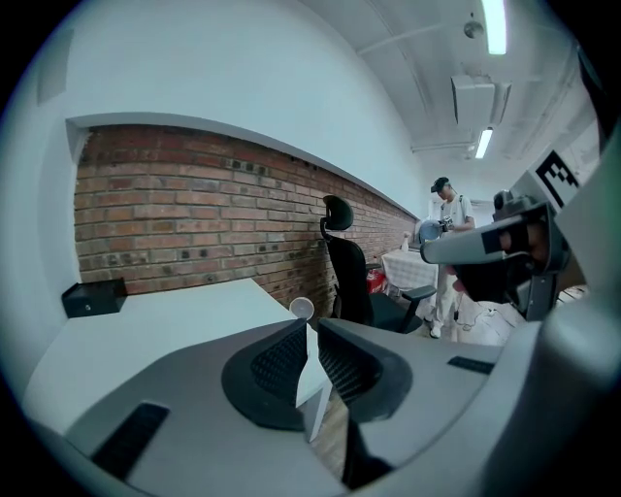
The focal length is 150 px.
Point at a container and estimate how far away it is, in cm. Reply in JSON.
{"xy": [302, 309], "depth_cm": 33.1}
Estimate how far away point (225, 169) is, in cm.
56.1
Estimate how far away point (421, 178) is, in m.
3.284
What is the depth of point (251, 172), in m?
0.647
